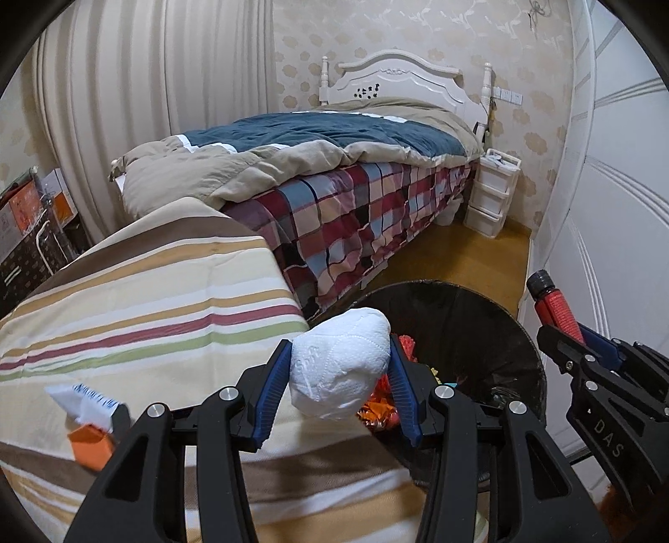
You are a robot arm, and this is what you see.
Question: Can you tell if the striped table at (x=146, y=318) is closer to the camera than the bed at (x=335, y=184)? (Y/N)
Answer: Y

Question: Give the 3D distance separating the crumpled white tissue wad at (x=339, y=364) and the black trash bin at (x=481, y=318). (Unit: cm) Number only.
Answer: 30.5

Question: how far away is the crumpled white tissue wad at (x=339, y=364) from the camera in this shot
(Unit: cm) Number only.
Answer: 9.7

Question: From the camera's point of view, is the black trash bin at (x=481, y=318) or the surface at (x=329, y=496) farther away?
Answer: black trash bin at (x=481, y=318)

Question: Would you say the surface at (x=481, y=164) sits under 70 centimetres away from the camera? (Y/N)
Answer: N

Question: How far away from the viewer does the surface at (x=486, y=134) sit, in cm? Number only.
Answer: 142.7

